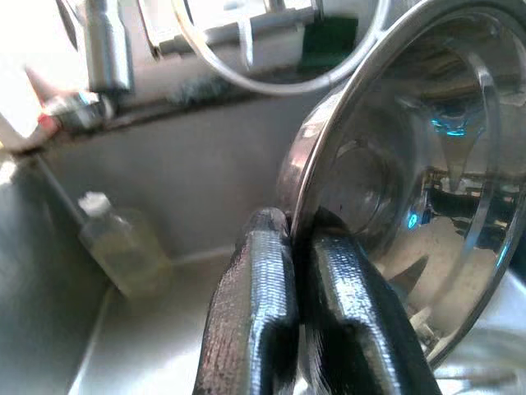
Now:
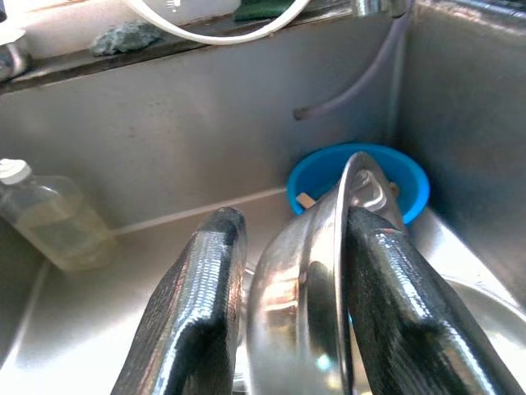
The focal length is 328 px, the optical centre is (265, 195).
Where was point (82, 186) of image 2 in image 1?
[148, 218]
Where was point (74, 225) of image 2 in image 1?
[140, 254]
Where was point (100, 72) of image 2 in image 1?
[175, 119]
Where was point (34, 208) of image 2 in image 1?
[109, 237]
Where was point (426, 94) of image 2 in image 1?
hidden
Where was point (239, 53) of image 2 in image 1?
[298, 101]
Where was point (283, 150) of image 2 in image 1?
hidden
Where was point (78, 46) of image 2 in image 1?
[156, 96]
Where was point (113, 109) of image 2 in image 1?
[183, 151]
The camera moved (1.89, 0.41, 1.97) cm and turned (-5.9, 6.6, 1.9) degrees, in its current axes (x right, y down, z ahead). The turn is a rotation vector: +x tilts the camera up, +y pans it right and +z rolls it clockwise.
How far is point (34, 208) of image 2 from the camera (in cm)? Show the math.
Match in image 1: (109, 237)
Lens distortion: small
Without the rotation = (109, 237) rotated by (5.9, -6.6, -1.9) degrees = (62, 211)
Shift in x = 62 − 34 = 28 px
Pixels from centre = 62 − 265 = -203 px
Depth = (focal length × move right − pixels from centre × move ahead) / shift = (328 × 1.89 − (-203) × 1.97) / 28 = (619.92 − (-399.91)) / 28 = 1019.83 / 28 = 36.4 cm
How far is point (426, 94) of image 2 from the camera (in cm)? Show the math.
Match in image 1: hidden, so can't triangulate
Depth ≈ 35.7 cm
